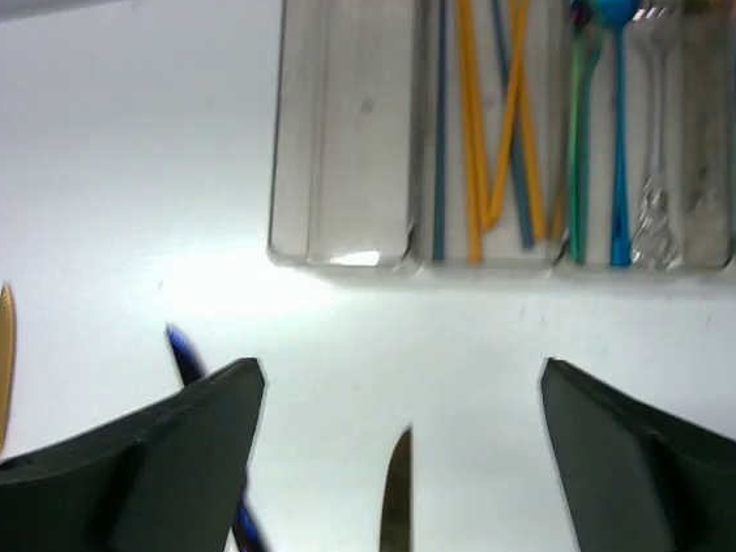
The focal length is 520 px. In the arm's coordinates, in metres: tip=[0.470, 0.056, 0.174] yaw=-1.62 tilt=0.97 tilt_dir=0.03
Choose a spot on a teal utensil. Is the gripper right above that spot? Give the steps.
Teal utensil: at (616, 12)
Spot straight below the gripper: (436, 361)
Gap right in the image ≈ 0.116 m
Gap up in the image ≈ 0.214 m
Image right, in the arm's axes = (cos(yaw), sin(yaw)) = (cos(-1.62), sin(-1.62)) = (-0.049, -0.999)
Image up, in the arm's axes = (-sin(yaw), cos(yaw)) = (0.999, -0.049)
Move = gap right × image right + gap up × image up = 0.116 × (-0.049, -0.999) + 0.214 × (0.999, -0.049) = (0.208, -0.126) m
Goal = tip + move = (0.470, 0.056) + (0.208, -0.126) = (0.678, -0.070) m
Distance to move = √(0.208² + (-0.126)²) = 0.243 m
Lined up (within 0.02 m)? 0.243 ≥ 0.02, so no
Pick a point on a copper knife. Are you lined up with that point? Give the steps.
Copper knife: at (396, 521)
Spot straight below the gripper: (436, 361)
Gap right in the image ≈ -0.025 m
Gap up in the image ≈ -0.098 m
Image right, in the arm's axes = (cos(yaw), sin(yaw)) = (cos(-1.62), sin(-1.62)) = (-0.049, -0.999)
Image up, in the arm's axes = (-sin(yaw), cos(yaw)) = (0.999, -0.049)
Move = gap right × image right + gap up × image up = -0.025 × (-0.049, -0.999) + (-0.098) × (0.999, -0.049) = (-0.097, 0.030) m
Goal = tip + move = (0.470, 0.056) + (-0.097, 0.030) = (0.373, 0.086) m
Distance to move = √((-0.097)² + 0.030²) = 0.102 m
Lined up (within 0.02 m)? 0.102 ≥ 0.02, so no
